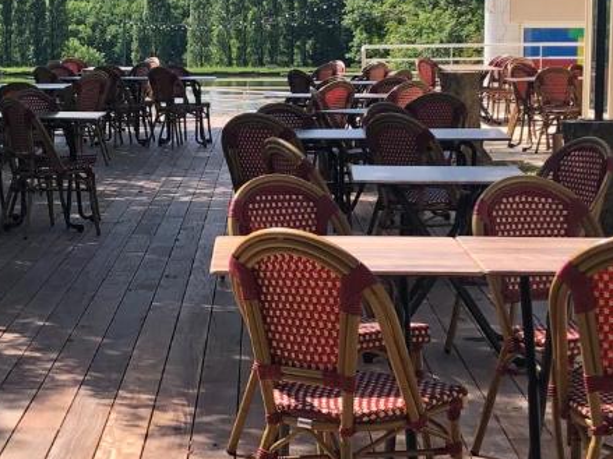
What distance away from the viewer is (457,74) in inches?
696

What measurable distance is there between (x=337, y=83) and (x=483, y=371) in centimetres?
767

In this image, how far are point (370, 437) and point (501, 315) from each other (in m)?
0.65

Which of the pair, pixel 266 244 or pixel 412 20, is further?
pixel 412 20

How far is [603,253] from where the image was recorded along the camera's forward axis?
383 cm

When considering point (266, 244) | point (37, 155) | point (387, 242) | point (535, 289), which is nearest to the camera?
point (266, 244)

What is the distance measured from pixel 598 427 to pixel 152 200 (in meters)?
8.72

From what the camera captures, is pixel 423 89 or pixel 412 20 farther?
pixel 412 20

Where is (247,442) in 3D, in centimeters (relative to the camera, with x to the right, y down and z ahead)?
(-19, 70, 525)

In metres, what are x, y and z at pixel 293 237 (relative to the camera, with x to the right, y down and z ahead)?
(-0.03, 0.02, 3.80)

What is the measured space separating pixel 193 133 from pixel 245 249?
16418mm

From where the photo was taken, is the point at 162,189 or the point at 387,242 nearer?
the point at 387,242

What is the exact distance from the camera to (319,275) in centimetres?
385

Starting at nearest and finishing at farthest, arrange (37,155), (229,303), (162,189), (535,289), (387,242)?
1. (387,242)
2. (535,289)
3. (229,303)
4. (37,155)
5. (162,189)

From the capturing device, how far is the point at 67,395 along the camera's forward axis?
5.92 m

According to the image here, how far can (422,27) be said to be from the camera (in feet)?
163

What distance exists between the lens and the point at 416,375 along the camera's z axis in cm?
435

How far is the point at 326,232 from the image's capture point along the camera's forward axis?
16.6 feet

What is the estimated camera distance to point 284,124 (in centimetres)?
879

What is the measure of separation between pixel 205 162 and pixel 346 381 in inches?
479

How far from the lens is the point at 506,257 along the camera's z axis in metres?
4.48

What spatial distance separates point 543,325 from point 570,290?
155 cm

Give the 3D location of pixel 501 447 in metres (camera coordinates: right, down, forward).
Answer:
(0.63, 0.71, 5.27)
